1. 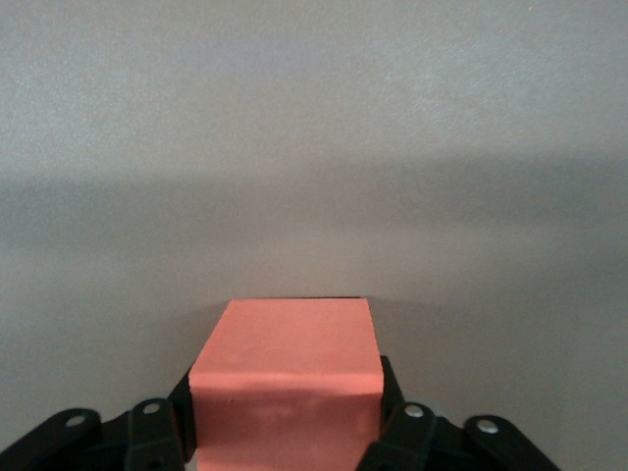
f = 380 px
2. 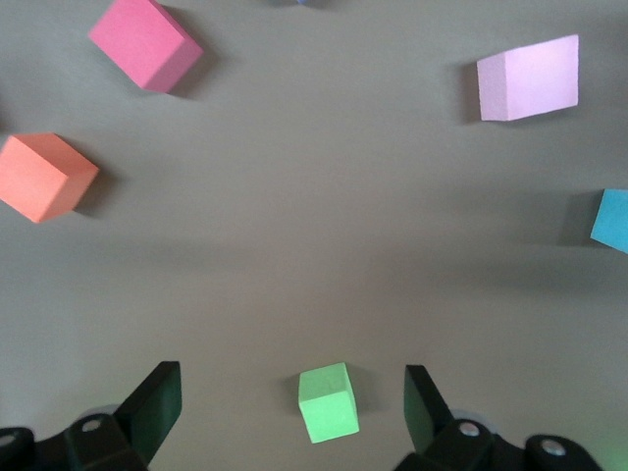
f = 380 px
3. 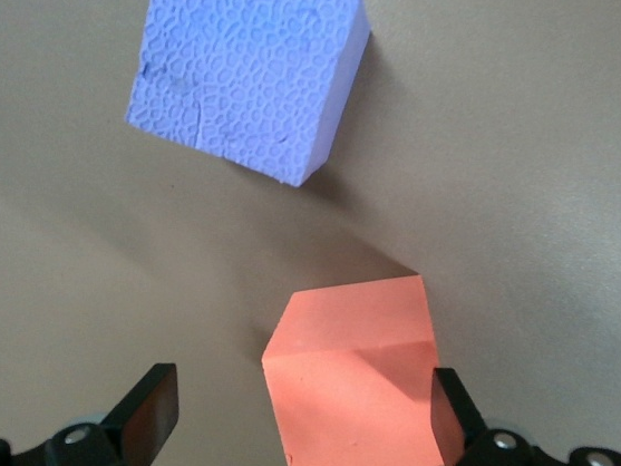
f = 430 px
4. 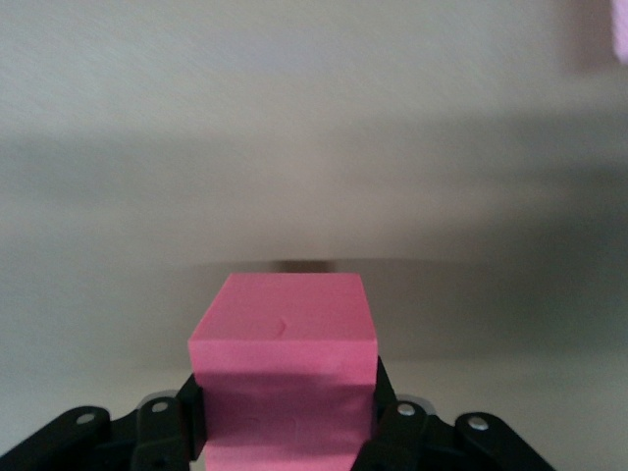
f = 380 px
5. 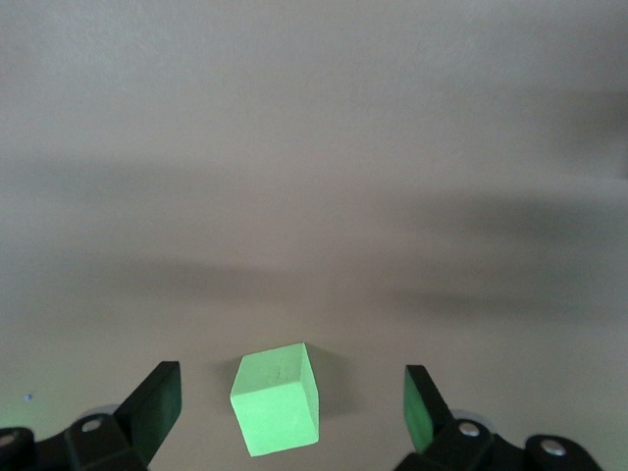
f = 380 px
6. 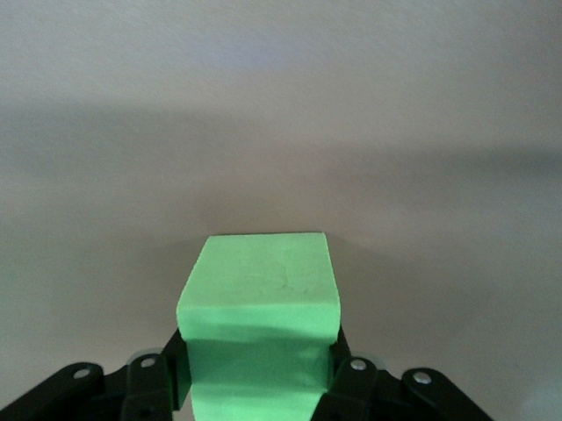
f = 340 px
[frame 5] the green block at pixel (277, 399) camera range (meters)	0.298
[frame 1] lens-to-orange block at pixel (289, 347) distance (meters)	0.136
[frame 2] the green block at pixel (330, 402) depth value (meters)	0.439
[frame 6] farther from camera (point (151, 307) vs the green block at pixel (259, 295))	point (151, 307)
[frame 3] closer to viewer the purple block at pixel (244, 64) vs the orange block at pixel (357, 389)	purple block
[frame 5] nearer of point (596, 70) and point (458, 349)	point (596, 70)
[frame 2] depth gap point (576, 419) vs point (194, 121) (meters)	0.117
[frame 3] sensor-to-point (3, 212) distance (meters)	0.230
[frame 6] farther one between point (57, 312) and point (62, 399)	point (57, 312)
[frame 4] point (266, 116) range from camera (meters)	0.176
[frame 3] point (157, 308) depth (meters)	0.230
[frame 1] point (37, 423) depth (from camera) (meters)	0.182
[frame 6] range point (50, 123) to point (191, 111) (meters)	0.068
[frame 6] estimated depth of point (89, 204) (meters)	0.172
